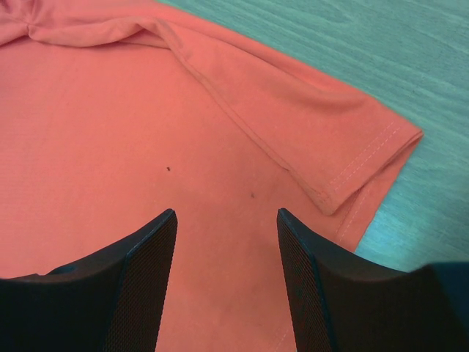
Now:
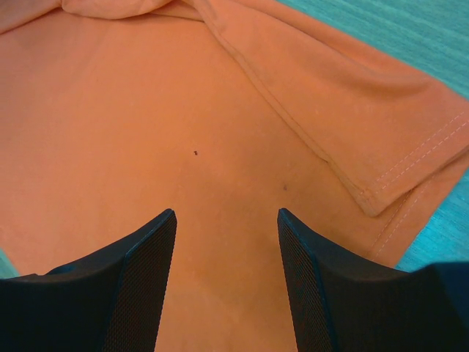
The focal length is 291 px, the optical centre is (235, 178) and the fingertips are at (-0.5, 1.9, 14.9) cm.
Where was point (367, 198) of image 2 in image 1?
[324, 199]
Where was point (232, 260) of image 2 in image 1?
[208, 266]
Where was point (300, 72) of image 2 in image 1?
[259, 93]
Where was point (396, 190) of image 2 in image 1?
[346, 190]
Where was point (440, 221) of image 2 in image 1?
[384, 215]
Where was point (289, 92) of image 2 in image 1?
[250, 110]
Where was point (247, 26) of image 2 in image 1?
[210, 54]
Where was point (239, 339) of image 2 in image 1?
[219, 340]
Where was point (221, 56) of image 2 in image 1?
[188, 80]
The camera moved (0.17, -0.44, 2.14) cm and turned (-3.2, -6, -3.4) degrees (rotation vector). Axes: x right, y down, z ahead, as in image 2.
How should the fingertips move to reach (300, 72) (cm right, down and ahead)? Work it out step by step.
Match in image 1: (259, 93)
Lens distortion: small
Corrected for the turn = (259, 93) rotated by (3.2, 6, 3.4) degrees = (296, 76)
Disparity in x = 296 - 300 = -4 px, too small to triangulate
Depth by eye ~ 21.2 cm
Right of the camera = (x - centre x) * depth / focal length = (300 - 235) * 21.2 / 291 = 4.7 cm
Down from the camera = (y - centre y) * depth / focal length = (72 - 178) * 21.2 / 291 = -7.7 cm
Offset = (right, down, depth) - fingertips = (4.7, -7.7, 21.2) - (-0.5, 1.9, 14.9) = (5.2, -9.6, 6.3) cm
Would closing now pinch that exact spot? no
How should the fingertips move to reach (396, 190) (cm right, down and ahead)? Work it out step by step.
Match in image 1: (346, 190)
Lens distortion: small
Corrected for the turn = (346, 190) rotated by (3.2, 6, 3.4) degrees = (382, 182)
Disparity in x = 382 - 396 = -14 px
Pixels from centre = 382 - 235 = 147 px
Depth = (focal length * move right - pixels from centre * move ahead) / disparity = (291 * 0.17 - 147 * 2.14) / (-14) = (49.47 - 314.58) / (-14) = -265.11 / (-14) = 18.9 cm
Right of the camera = (x - centre x) * depth / focal length = (396 - 235) * 18.9 / 291 = 10.5 cm
Down from the camera = (y - centre y) * depth / focal length = (190 - 178) * 18.9 / 291 = 0.8 cm
Offset = (right, down, depth) - fingertips = (10.5, 0.8, 18.9) - (-0.5, 1.9, 14.9) = (11.0, -1.1, 4.0) cm
Would closing now pinch that exact spot? no
